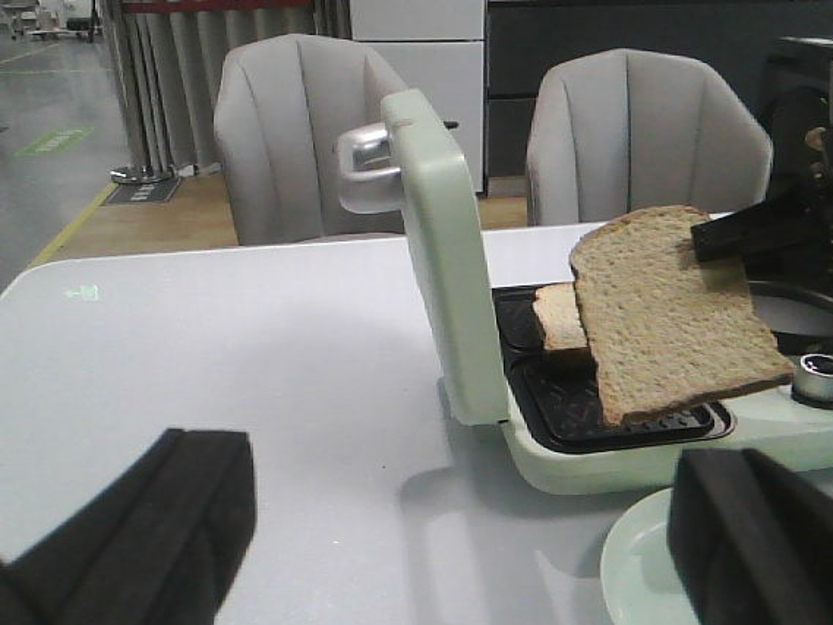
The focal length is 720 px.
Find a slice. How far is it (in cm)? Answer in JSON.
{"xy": [675, 332], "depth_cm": 41.3}
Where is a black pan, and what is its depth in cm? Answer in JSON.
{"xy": [808, 321], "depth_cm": 60.2}
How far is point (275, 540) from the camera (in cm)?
45.9
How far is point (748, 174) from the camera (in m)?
1.382
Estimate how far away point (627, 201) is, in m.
1.486
